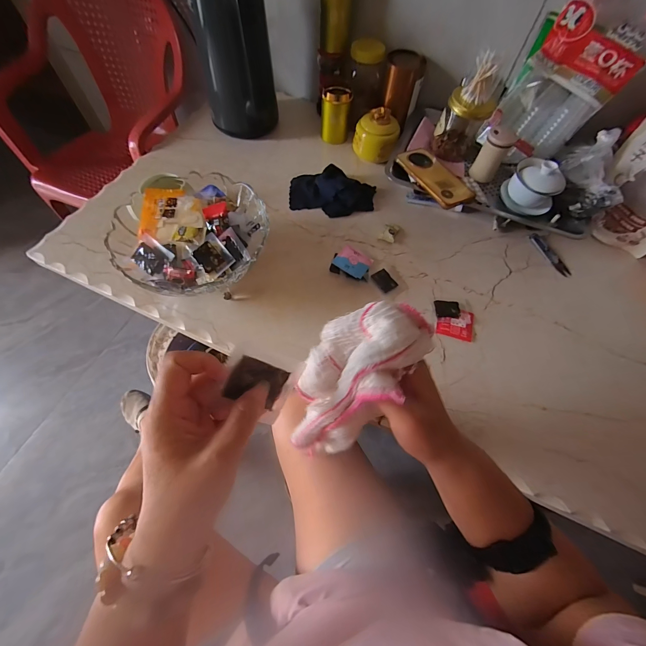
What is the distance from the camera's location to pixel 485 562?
0.873 ft

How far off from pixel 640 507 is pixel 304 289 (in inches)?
22.30

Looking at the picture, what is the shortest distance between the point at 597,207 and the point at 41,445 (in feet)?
4.553

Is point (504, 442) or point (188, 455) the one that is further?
point (504, 442)

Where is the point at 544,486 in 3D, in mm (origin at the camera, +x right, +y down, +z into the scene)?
(302, 223, 416)

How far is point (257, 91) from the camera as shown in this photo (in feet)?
1.948

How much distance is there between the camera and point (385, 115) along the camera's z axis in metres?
0.640

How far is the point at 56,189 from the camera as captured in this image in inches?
32.37

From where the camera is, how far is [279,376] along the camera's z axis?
23.3 centimetres

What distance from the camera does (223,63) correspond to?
60.6cm

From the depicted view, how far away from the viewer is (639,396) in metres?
0.487

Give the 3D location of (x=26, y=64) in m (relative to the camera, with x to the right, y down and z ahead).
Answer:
(-0.769, -0.669, 0.791)

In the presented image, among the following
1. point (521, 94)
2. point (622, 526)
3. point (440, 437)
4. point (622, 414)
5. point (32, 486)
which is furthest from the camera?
point (32, 486)

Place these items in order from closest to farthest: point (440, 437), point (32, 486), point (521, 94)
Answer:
1. point (440, 437)
2. point (521, 94)
3. point (32, 486)

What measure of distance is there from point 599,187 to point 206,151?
0.779 m

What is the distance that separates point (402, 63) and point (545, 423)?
0.727m

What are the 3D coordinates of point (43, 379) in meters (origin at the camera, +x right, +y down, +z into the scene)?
(-0.830, 0.168, 0.907)

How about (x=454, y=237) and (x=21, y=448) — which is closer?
(x=454, y=237)

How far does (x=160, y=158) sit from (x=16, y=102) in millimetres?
1074

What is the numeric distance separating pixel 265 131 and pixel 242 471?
0.816m

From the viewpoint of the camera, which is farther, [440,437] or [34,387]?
[34,387]

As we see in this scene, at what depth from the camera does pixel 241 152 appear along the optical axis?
0.690 meters

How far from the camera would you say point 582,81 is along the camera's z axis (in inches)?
20.38
